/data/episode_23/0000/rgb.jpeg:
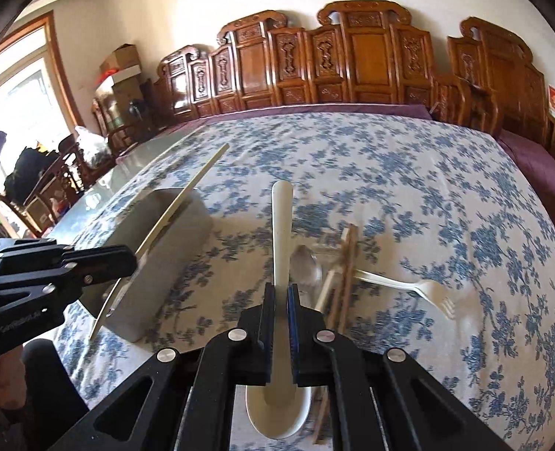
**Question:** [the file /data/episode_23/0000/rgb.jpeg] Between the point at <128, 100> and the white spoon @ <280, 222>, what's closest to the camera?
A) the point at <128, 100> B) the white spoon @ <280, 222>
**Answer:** B

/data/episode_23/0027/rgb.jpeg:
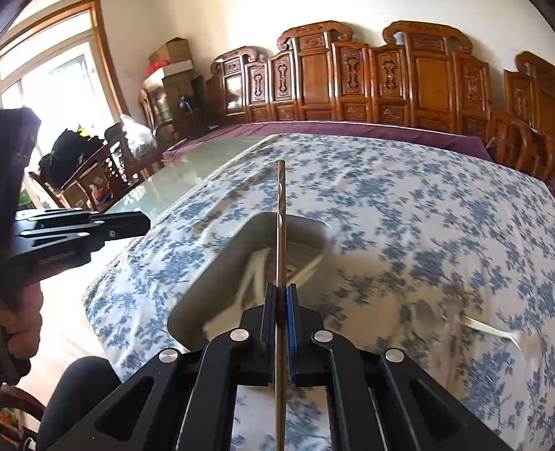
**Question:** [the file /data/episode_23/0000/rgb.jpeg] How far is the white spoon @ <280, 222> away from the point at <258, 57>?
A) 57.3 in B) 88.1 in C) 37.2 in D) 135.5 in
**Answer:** A

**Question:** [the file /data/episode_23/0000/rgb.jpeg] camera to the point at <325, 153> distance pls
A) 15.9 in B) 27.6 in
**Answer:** A

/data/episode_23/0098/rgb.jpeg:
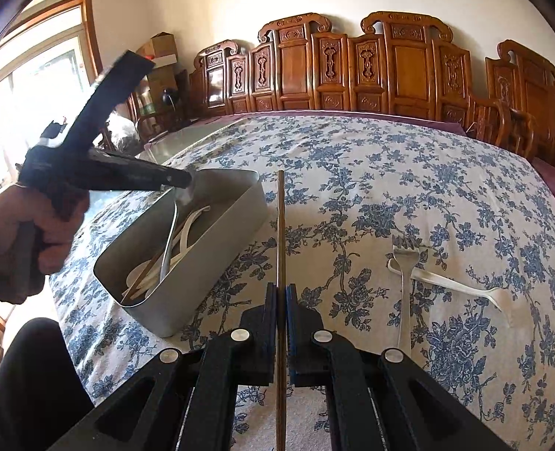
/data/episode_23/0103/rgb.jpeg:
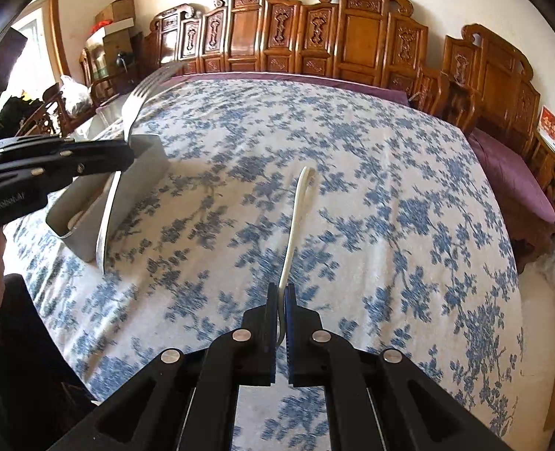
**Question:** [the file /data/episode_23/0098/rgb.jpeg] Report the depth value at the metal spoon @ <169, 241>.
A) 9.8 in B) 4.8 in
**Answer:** A

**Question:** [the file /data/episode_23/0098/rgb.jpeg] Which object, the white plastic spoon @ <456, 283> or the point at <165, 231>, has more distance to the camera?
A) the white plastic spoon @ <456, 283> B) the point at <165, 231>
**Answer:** B

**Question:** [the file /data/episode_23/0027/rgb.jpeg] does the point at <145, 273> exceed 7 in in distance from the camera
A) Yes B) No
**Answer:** A

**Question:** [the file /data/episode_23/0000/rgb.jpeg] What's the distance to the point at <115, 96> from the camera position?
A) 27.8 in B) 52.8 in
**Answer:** B

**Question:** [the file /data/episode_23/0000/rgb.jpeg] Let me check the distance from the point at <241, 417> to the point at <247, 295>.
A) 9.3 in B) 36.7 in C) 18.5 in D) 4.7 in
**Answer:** D

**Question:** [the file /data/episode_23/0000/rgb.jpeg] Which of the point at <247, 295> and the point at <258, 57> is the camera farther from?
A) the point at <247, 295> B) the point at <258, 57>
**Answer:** B

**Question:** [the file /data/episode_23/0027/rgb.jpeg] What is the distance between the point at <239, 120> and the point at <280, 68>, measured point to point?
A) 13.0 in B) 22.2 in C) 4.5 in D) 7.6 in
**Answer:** B

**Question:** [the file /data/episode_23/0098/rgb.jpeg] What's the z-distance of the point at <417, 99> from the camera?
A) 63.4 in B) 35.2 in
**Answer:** B

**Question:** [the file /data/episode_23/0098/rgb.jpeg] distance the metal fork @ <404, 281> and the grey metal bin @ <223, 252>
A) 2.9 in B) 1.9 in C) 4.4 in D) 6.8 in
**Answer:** D

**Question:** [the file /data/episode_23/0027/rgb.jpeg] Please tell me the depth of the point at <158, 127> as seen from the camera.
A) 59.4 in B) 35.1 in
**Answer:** A

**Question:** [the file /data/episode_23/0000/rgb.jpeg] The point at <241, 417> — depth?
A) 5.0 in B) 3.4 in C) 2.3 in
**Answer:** A

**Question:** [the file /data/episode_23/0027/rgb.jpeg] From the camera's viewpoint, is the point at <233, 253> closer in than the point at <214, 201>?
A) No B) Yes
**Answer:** B

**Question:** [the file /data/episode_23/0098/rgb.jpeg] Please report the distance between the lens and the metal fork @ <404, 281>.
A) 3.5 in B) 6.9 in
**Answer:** B

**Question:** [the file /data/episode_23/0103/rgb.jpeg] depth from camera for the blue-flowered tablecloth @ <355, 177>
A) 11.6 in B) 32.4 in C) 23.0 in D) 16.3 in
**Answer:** A

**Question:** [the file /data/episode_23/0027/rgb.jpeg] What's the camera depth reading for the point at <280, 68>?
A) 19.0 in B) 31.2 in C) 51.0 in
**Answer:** C

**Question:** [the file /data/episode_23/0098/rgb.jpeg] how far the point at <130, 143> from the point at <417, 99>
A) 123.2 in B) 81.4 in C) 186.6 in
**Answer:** B

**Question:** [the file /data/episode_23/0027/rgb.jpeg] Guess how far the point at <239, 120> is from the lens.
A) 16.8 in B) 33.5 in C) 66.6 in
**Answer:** C

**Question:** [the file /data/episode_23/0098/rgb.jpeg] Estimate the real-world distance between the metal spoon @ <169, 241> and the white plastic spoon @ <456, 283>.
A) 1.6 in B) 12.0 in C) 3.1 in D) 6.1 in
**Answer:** B

